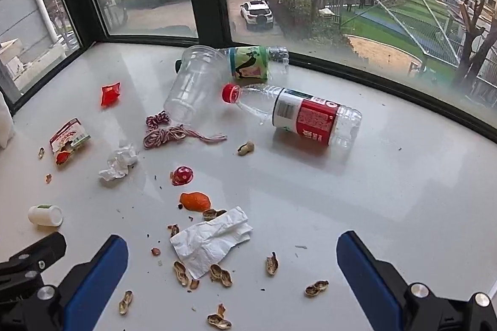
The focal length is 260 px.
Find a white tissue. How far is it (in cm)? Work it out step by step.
Position in the image: (201, 245)
Opposite edges: (181, 260), (247, 216)
Size in the image = √((247 - 181)² + (260 - 216)²) = 79 px
Physical size ≈ 9.6 cm
Depth = focal length · physical size / size in the image = 260 · 9.6 / 79 = 31.6 cm
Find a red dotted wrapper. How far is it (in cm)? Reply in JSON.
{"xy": [109, 91], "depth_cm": 50.5}
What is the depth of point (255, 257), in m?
0.290
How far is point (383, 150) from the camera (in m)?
0.359
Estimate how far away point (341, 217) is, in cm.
30.6
